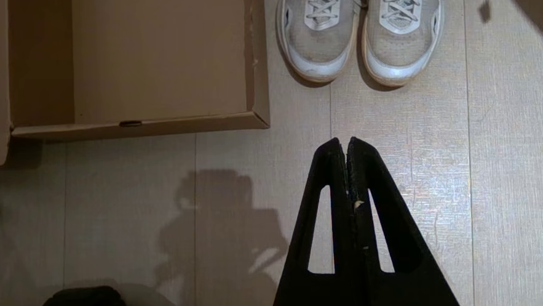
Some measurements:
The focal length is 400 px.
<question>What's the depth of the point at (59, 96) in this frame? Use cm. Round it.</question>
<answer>62</answer>
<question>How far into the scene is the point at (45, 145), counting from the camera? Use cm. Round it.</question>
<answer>66</answer>
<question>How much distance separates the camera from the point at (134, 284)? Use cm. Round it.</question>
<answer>62</answer>
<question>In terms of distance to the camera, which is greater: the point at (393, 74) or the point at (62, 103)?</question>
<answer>point at (62, 103)</answer>
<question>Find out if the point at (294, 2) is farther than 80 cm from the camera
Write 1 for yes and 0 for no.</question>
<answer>0</answer>
